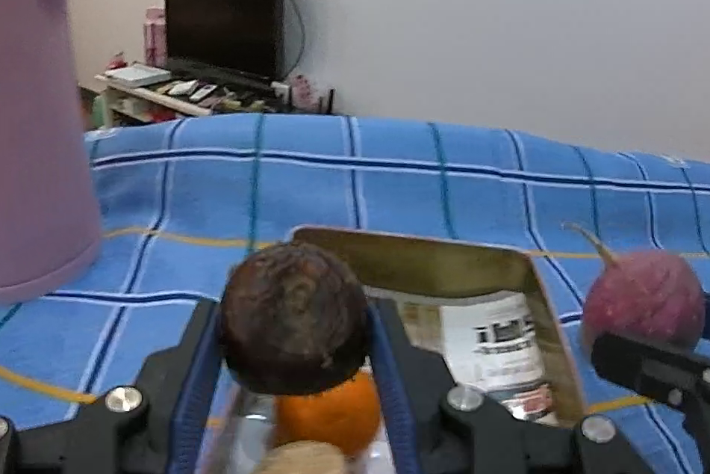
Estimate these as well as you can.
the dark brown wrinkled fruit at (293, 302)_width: 36 millimetres
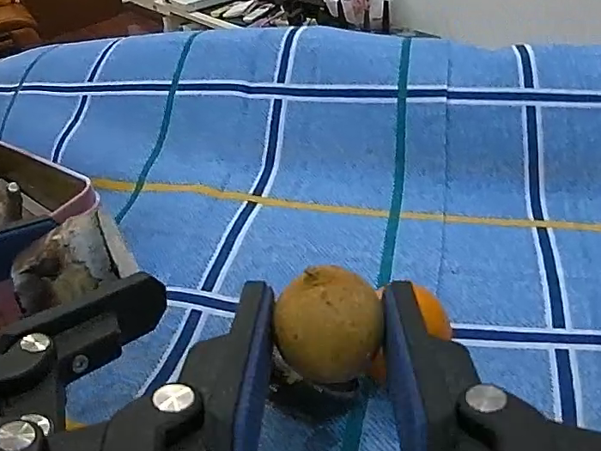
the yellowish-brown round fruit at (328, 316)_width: 23 millimetres
